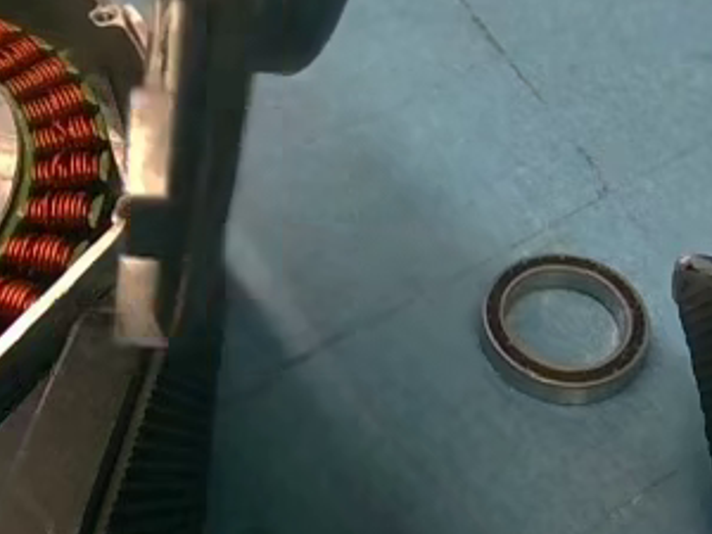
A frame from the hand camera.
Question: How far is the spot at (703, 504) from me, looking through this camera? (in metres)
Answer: 0.103m

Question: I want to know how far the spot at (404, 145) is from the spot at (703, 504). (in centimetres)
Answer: 6.5cm

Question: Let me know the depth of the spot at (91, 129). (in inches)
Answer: 4.3in

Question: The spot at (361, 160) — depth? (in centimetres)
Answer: 13.9cm

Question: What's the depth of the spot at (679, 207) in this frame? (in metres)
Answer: 0.131m

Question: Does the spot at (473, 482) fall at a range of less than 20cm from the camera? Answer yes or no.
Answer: Yes

